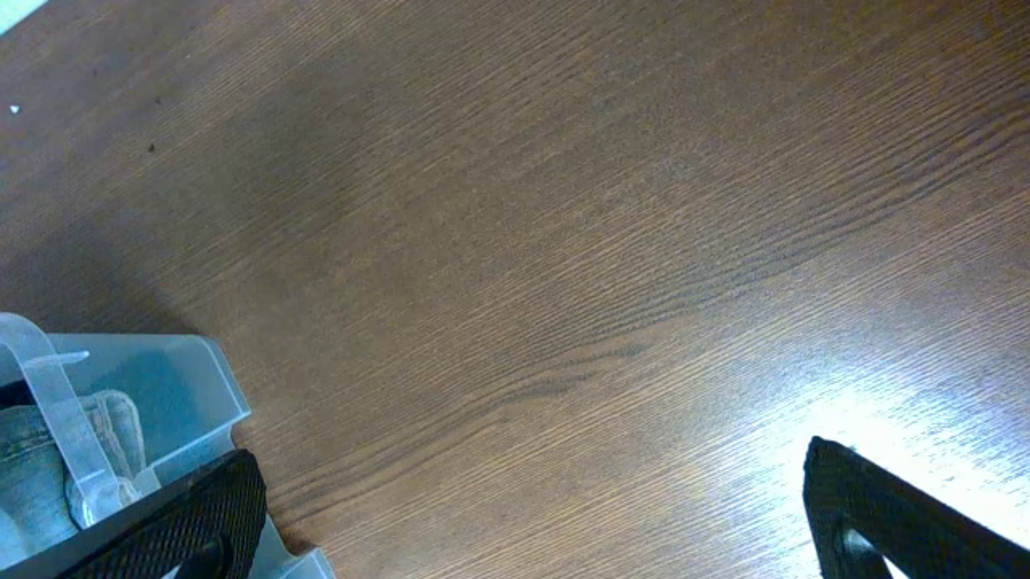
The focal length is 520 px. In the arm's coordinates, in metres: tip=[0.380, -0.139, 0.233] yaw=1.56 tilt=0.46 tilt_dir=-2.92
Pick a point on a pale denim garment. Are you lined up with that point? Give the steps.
Pale denim garment: pixel (41, 531)
Spot straight below the gripper: (553, 348)
Offset right in the image ≈ -0.234 m
Offset up in the image ≈ -0.079 m
Image right, in the arm's axes = (cos(yaw), sin(yaw)) = (cos(1.56), sin(1.56)) = (0.011, 1.000)
Image up, in the arm's axes = (-sin(yaw), cos(yaw)) = (-1.000, 0.011)
Move = offset right × image right + offset up × image up = -0.234 × (0.011, 1.000) + (-0.079) × (-1.000, 0.011) = (0.076, -0.235) m
New position = tip + move = (0.380, -0.139) + (0.076, -0.235) = (0.456, -0.374) m
Distance to move = √(0.076² + (-0.235)²) = 0.247 m
Lined up (within 0.02 m)? 0.247 ≥ 0.02, so no
